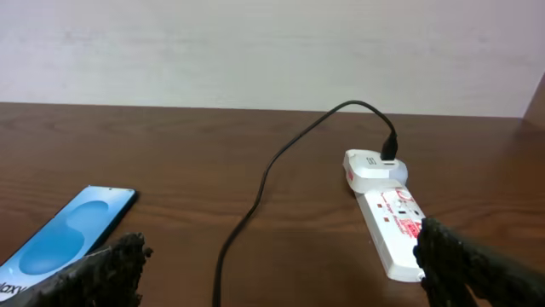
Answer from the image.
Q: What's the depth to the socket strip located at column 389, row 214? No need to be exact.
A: 31 centimeters.
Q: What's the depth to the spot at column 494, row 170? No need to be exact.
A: 44 centimeters.
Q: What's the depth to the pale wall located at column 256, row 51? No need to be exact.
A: 56 centimeters.
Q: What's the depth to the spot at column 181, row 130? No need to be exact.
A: 53 centimeters.
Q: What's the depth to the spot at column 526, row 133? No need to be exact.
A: 56 centimeters.
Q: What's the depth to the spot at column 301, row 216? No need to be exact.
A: 34 centimeters.
